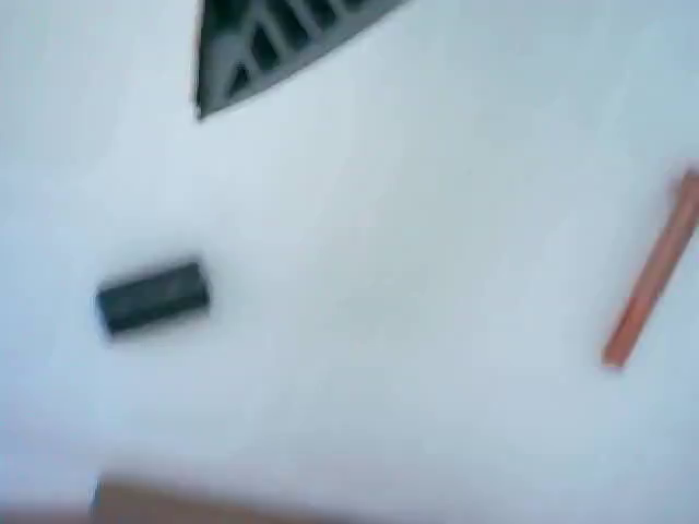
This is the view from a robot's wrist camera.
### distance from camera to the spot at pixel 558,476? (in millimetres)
322

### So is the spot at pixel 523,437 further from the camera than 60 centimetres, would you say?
nope

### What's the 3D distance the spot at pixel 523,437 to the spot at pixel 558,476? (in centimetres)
3.1

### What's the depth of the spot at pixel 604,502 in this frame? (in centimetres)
31.4

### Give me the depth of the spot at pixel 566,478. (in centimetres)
32.1

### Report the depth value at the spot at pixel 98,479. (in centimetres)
32.7

